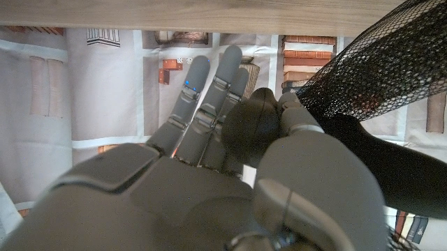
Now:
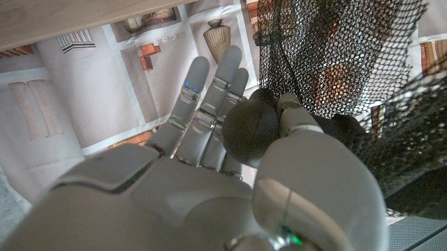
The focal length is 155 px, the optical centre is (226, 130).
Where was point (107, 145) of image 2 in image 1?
[98, 144]
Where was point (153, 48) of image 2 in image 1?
[175, 64]
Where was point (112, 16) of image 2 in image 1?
[144, 24]
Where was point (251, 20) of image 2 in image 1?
[284, 67]
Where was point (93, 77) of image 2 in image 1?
[107, 74]
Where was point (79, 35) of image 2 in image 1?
[108, 32]
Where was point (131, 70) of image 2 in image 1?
[147, 78]
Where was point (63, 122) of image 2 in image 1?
[65, 107]
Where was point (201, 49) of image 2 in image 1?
hidden
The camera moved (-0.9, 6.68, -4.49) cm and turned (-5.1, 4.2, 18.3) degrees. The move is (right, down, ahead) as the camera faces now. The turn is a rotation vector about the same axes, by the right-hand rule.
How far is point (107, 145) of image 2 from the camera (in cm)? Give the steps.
In image 1: (98, 144)
Lens distortion: small
With the camera's turn undone = (98, 144) rotated by (5.1, -4.2, -18.3) degrees = (90, 174)
Parallax in y = 174 - 145 = 29 px
Pixels from centre = 174 - 130 = 44 px
Depth = (focal length * move down - pixels from centre * move ahead) / parallax = (155 * 6.68 - 44 * (-4.49)) / 29 = (1035.4 - (-197.56)) / 29 = 1232.96 / 29 = 42.5 cm
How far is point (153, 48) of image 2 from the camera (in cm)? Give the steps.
In image 1: (175, 64)
Lens distortion: small, but non-square pixels can throw off triangulation
Depth by eye ≈ 41.0 cm
